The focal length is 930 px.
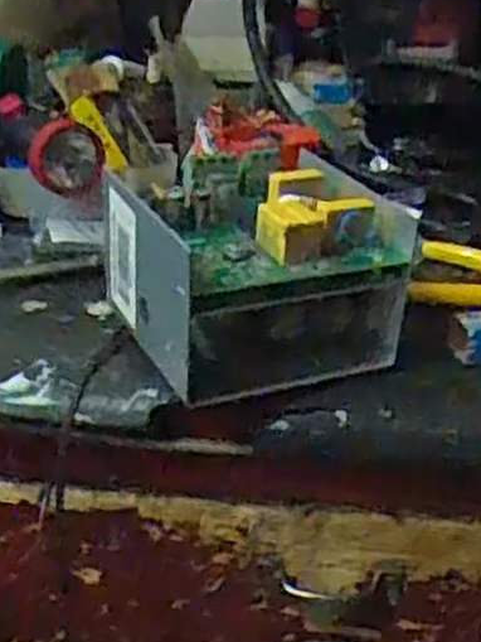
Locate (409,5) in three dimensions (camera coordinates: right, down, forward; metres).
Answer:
(0.167, -0.309, 0.932)

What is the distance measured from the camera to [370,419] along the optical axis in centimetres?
42.1

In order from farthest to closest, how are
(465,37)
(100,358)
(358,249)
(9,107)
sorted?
(465,37) > (9,107) > (100,358) > (358,249)

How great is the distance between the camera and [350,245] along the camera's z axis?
1.353ft

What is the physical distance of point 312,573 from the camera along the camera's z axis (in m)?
0.470

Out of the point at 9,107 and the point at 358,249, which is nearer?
the point at 358,249

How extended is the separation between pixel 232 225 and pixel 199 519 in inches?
5.85

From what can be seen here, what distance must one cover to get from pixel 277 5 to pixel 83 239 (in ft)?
1.291

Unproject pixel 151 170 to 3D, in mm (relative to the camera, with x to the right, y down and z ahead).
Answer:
(-64, -107, 679)

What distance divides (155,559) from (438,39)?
2.231ft

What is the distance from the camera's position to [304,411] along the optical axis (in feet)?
1.384

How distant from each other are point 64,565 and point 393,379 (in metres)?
0.201

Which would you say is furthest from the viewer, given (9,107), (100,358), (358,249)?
(9,107)

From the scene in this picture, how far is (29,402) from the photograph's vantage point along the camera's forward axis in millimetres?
437

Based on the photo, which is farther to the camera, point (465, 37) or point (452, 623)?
point (465, 37)

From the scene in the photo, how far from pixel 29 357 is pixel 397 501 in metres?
0.193

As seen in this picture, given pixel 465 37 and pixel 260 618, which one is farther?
pixel 465 37

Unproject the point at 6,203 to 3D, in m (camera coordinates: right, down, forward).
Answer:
(-0.163, -0.081, 0.656)

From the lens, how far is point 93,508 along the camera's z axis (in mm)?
471

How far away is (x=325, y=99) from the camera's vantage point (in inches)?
33.54

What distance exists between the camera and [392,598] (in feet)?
1.547

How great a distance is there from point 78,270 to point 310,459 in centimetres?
19.1

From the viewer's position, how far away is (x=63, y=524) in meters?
0.475
